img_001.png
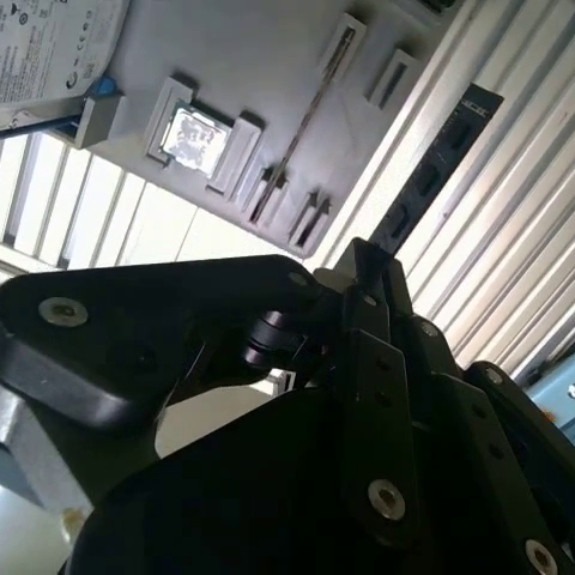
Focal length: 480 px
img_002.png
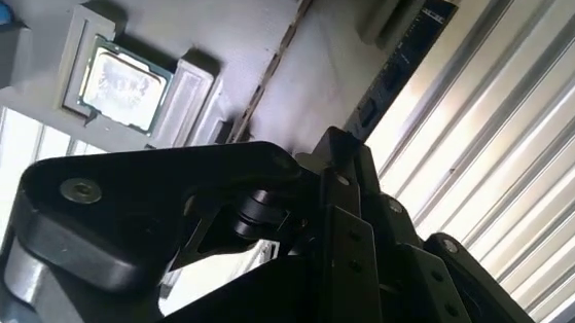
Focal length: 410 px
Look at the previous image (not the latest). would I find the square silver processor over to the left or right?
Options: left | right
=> left
